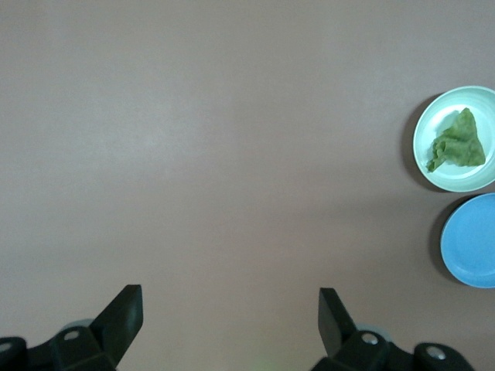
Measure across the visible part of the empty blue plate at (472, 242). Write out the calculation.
True size ≈ 17.6 cm
Opposite edges: (467, 200), (467, 284)
Size in the image = 284 - 200 = 84 px
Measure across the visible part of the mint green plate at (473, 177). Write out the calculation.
True size ≈ 19.5 cm
Opposite edges: (454, 89), (454, 192)
Size in the image = 192 - 89 = 103 px
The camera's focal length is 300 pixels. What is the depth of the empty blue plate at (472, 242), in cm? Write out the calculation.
Distance from the camera = focal length * true size / size in the image = 300 * 17.6 / 84 = 62.9 cm
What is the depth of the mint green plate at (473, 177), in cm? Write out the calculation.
Distance from the camera = focal length * true size / size in the image = 300 * 19.5 / 103 = 56.8 cm
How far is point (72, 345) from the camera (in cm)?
10.2
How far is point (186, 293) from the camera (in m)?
0.641
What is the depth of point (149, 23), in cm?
56.0
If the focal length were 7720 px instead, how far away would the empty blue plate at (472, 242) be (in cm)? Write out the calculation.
Distance from the camera = focal length * true size / size in the image = 7720 * 17.6 / 84 = 1617.5 cm
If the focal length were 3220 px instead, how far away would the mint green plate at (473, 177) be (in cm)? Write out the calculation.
Distance from the camera = focal length * true size / size in the image = 3220 * 19.5 / 103 = 609.6 cm
